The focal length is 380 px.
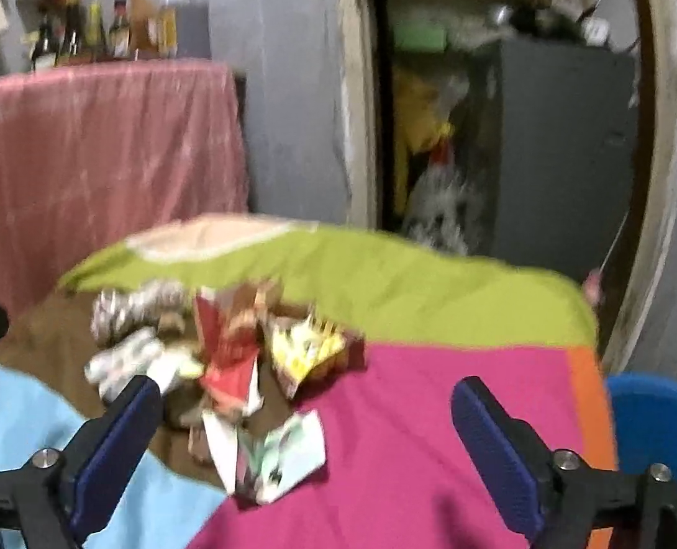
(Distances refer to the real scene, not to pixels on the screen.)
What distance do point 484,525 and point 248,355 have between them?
0.169m

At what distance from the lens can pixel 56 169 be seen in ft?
1.037

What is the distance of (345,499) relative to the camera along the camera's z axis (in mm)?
152

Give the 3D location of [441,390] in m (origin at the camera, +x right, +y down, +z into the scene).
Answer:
(0.062, 0.068, 0.213)

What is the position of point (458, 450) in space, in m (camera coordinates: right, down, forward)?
(0.062, 0.089, 0.173)

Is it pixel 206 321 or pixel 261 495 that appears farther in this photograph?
pixel 206 321

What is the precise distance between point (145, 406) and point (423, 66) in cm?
189.8

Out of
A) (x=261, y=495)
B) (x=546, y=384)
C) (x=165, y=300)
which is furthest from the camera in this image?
(x=165, y=300)

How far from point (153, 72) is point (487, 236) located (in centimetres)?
106.0

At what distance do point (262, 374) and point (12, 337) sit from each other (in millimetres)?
224

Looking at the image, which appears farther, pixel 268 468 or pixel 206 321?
pixel 206 321

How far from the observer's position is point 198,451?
0.555 feet

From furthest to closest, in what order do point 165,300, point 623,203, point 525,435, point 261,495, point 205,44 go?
point 623,203 > point 205,44 > point 165,300 > point 261,495 > point 525,435

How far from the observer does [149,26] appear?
1.844 ft

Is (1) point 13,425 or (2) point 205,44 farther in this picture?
(2) point 205,44

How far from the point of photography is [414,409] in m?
0.201

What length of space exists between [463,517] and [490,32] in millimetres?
2045

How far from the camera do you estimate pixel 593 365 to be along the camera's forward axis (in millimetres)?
210

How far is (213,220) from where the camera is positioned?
1.369 feet

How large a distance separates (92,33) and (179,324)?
30.82 inches

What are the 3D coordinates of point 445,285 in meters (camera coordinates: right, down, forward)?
(0.092, 0.009, 0.320)

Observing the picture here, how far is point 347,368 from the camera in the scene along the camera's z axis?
0.229 metres

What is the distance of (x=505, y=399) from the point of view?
19.9 cm
